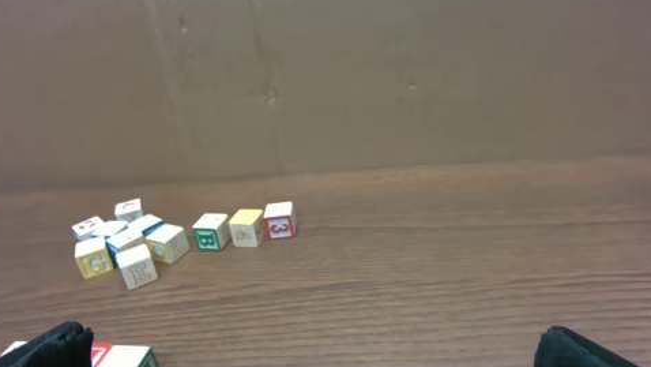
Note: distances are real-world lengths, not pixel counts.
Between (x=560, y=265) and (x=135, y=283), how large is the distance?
40.4 centimetres

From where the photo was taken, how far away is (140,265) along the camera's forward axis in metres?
0.44

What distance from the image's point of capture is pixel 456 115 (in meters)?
0.58

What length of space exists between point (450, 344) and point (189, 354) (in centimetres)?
20.4

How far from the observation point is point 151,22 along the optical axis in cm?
59.0

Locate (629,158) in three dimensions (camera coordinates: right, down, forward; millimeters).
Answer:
(389, -31, 560)

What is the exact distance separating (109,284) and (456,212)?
38.1cm

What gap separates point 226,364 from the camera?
0.34m

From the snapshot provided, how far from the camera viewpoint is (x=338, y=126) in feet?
2.01

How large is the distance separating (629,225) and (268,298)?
359mm

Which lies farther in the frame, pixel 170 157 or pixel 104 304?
pixel 170 157

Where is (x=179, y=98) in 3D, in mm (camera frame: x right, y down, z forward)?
(-210, -121, 632)

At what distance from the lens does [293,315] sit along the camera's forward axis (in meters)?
0.38

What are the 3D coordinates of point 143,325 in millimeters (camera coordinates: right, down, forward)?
(-162, 126, 391)

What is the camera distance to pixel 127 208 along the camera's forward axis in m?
0.55

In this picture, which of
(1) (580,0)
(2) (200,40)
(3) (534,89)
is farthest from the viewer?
(2) (200,40)

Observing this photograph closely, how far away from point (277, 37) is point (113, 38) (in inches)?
9.21

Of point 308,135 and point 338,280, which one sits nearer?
point 338,280

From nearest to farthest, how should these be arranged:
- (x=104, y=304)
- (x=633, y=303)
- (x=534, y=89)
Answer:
(x=633, y=303), (x=104, y=304), (x=534, y=89)

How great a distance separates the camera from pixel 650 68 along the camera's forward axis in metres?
0.53

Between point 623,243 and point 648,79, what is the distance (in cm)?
24.7

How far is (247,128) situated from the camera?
63.5 cm

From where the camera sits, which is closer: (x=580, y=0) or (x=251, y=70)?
(x=580, y=0)
